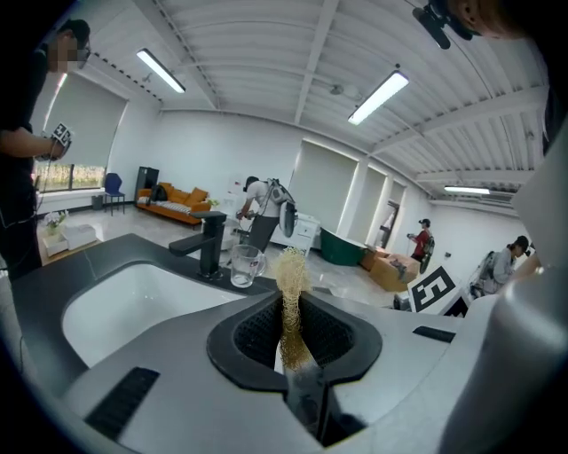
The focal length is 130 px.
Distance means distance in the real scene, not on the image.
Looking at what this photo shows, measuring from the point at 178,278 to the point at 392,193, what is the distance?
4746 millimetres

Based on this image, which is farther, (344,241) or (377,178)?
(377,178)

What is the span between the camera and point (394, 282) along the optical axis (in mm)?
2038

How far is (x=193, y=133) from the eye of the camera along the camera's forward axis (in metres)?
2.46

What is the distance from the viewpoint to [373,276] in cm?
247.5

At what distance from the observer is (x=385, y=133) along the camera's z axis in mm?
2037

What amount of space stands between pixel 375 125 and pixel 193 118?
408.0 centimetres

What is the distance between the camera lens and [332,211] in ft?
10.89

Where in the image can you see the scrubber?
(288, 285)

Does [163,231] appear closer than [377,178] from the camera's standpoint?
Yes

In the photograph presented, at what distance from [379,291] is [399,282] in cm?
51.7

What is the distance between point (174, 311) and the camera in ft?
0.92

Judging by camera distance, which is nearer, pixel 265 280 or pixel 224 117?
pixel 265 280

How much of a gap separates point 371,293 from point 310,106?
11.606ft

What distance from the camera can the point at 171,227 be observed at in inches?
80.94

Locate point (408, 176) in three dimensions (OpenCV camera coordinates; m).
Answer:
(3.411, -1.427, 2.960)

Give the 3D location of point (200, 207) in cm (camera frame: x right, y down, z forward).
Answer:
(-171.4, -38.6, 233.2)

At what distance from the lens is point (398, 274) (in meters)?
2.02
